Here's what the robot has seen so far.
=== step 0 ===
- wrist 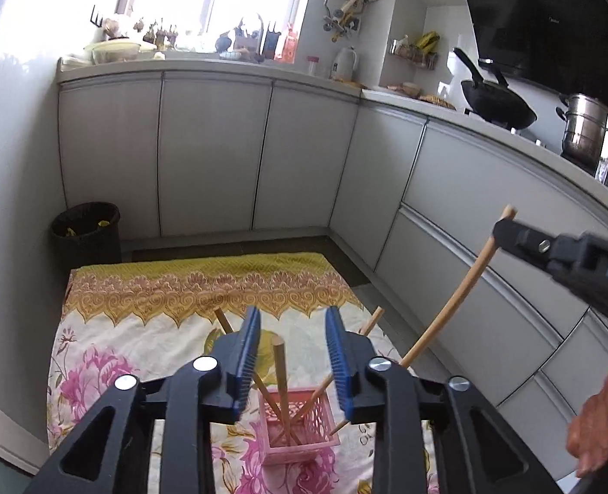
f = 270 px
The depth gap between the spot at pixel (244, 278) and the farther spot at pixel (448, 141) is 16.0 centimeters.
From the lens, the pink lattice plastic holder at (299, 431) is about 27.5 centimeters away.
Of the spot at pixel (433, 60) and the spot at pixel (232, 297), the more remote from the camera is the spot at pixel (433, 60).
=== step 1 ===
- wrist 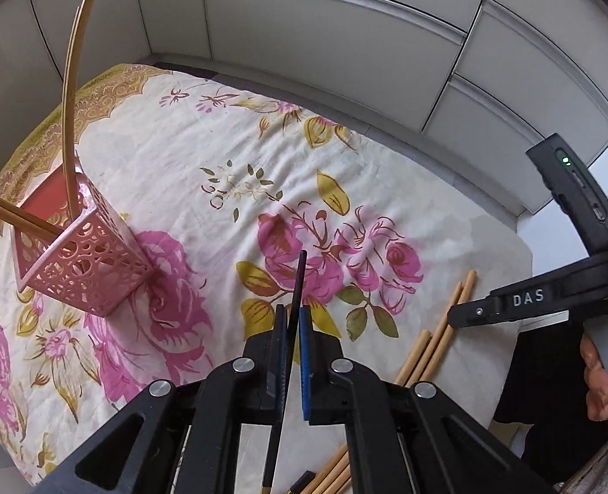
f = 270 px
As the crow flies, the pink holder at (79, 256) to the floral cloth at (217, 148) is 18.5 centimeters.
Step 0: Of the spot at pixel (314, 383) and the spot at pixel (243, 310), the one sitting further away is the spot at pixel (243, 310).
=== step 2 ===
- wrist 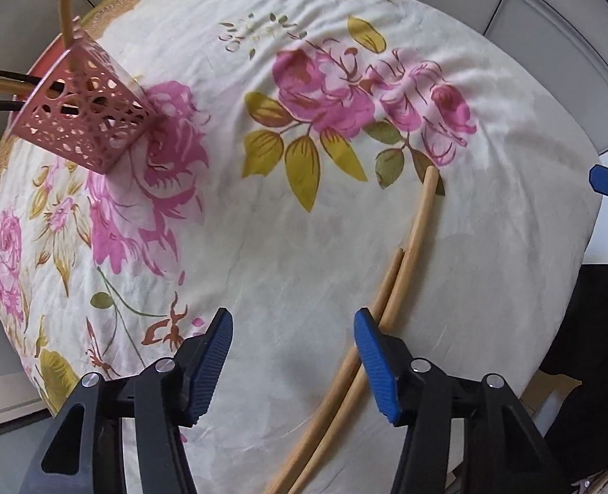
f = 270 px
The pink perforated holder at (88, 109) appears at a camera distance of 11.2 centimeters.
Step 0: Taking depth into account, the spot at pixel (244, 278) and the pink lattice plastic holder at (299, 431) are 34.3 centimeters apart.
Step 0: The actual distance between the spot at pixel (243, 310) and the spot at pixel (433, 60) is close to 164.0 centimeters.
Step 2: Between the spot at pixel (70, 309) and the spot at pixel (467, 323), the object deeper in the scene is the spot at pixel (70, 309).
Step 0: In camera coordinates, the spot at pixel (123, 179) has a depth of 79.4 centimeters.
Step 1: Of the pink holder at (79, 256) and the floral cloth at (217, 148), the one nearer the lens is the pink holder.
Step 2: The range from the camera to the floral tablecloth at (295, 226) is 14.6 centimeters.
